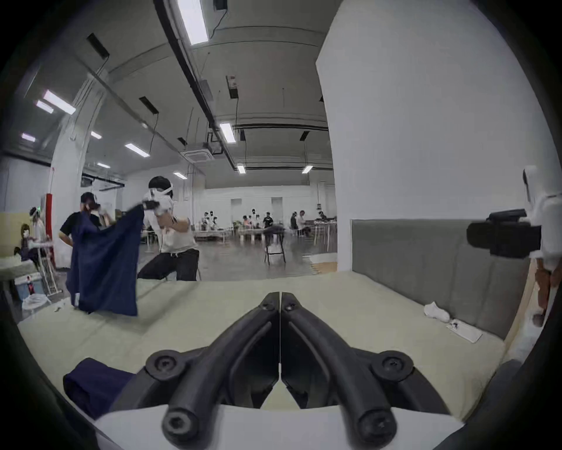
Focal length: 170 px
which one closer to camera, the spot at <397, 330> or the spot at <246, 297>?
The spot at <397, 330> sits closer.

I'm wondering how far the spot at <344, 160> is from the spot at <397, 330>. [m] A rough figure will do.
Estimated: 1.4 m.

How far from the camera would you say the spot at <237, 202> is in m? A rough figure will do.
It's roughly 7.6 m from the lens.

Is the camera closer to the spot at <291, 206> than to the spot at <275, 116>?
No.

which one closer to camera, the spot at <218, 265> or the spot at <344, 160>?
The spot at <344, 160> is closer to the camera.

Measure how far the spot at <237, 202> and the spot at <218, 265> are from each other. [m] A rough figure will do.
Close to 4.8 m.

